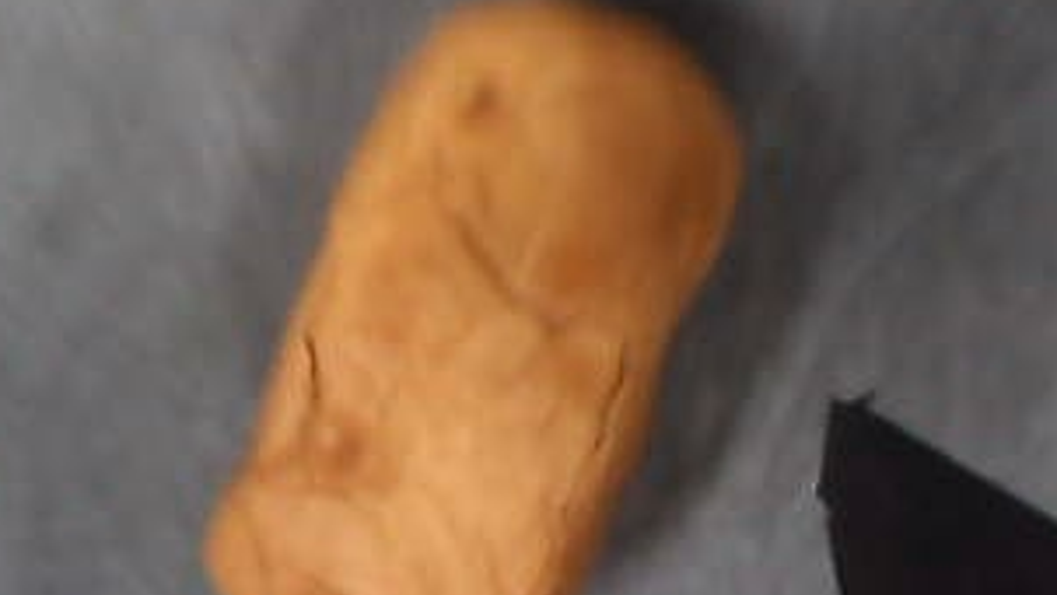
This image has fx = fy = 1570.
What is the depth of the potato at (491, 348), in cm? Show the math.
Real span ≈ 4.4 cm
Edge pixels: (309, 276), (651, 411)
Span in pixels = sqrt((651 - 309)^2 + (411 - 276)^2) = 368 px
Distance = focal length * real span / span in pixels = 1570 * 4.4 / 368 = 18.8 cm
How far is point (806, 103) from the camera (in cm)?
22.0
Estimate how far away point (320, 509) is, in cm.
19.2
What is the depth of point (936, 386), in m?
0.211
